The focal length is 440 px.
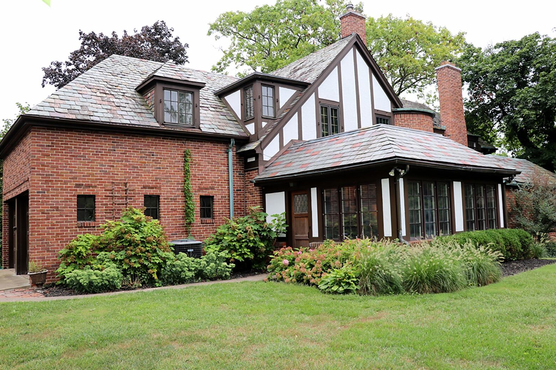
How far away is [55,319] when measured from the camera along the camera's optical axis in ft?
21.7

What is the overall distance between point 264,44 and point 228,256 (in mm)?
23570

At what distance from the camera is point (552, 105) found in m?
21.9

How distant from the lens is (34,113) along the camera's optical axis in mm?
10593

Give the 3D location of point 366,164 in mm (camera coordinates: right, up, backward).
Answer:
(2107, 490, -10469)

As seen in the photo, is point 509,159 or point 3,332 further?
point 509,159

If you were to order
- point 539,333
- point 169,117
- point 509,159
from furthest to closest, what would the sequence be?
point 509,159 > point 169,117 > point 539,333

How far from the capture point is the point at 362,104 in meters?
16.6

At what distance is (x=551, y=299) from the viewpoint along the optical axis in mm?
7197

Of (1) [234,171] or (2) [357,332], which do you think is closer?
(2) [357,332]

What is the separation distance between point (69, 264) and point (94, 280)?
1.56m

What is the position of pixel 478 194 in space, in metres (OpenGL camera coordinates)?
(6.11, -0.28, -13.41)

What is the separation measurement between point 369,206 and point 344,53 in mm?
7212

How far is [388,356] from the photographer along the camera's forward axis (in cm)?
472

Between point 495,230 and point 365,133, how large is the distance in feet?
15.6

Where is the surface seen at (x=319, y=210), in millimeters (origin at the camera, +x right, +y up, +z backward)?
(1139, -693, -12115)

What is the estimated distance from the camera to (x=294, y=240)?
12.9 meters

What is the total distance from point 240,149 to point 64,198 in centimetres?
536

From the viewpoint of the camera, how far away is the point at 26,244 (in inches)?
520

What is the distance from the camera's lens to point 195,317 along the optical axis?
6544 mm

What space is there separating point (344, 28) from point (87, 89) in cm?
1058

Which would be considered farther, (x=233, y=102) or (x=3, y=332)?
(x=233, y=102)

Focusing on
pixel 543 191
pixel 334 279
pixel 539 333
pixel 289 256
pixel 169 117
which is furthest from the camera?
pixel 543 191
